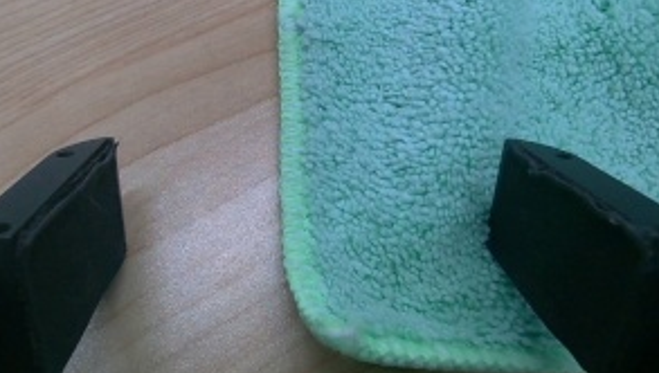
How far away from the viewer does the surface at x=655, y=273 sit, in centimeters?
6.5 centimeters

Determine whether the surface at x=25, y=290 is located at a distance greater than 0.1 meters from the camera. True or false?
false

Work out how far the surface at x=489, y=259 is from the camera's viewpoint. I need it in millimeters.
96 millimeters

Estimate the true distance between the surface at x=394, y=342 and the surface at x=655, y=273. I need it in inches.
1.6 inches

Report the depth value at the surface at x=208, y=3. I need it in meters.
0.127 meters

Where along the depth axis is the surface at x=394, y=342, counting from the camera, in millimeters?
89 millimeters

